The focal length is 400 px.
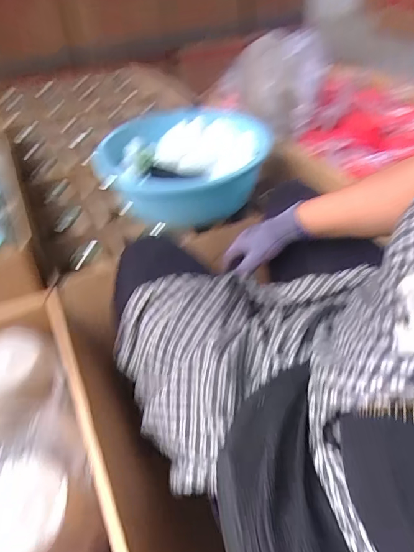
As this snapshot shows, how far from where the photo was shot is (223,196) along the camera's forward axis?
2.545 ft

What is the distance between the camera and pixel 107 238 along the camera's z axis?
2.803 feet

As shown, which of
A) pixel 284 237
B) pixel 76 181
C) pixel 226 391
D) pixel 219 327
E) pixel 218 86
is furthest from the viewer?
pixel 218 86

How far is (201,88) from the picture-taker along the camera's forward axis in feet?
6.812

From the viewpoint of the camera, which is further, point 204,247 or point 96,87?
point 96,87

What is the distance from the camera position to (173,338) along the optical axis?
1.591ft

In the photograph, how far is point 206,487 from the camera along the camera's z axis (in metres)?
0.407

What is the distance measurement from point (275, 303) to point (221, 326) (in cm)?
11.7

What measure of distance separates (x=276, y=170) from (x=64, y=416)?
2.078 ft

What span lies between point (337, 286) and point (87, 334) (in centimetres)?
41.6

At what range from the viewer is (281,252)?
2.037ft

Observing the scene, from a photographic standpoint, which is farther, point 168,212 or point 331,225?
point 168,212

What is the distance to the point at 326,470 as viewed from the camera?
30.0cm

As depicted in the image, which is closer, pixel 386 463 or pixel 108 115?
pixel 386 463

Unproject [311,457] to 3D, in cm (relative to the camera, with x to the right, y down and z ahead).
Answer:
(8.7, 15.0, 32.9)

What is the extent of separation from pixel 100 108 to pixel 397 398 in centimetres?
132.3

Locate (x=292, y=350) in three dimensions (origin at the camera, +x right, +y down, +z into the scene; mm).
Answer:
(92, 80, 427)

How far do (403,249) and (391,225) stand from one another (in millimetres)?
269

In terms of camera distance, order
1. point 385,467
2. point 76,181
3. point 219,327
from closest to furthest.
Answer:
point 385,467 < point 219,327 < point 76,181

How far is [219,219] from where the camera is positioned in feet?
2.810

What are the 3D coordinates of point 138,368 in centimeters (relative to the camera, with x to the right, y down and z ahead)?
(-9.0, 12.2, 52.4)

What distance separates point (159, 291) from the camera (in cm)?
51.1

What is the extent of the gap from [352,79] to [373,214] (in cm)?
87.8
